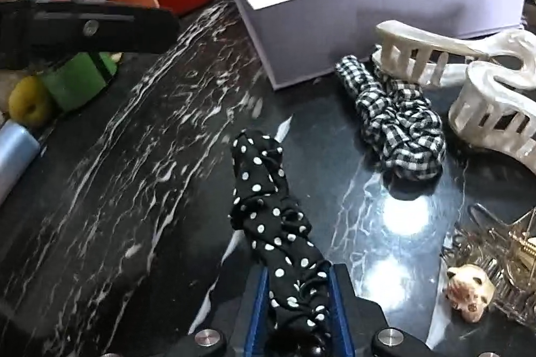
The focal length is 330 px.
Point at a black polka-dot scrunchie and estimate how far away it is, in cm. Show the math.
Position in the image: (270, 216)
Edges: (253, 253), (310, 230)
Span in the image = sqrt((310 - 253)^2 + (253 - 230)^2) = 61 px
Real span: about 2.3 cm
Depth = focal length * real span / span in the image = 330 * 2.3 / 61 = 12.4 cm
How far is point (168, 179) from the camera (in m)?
0.182
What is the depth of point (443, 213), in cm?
13.8
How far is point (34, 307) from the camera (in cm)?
14.6
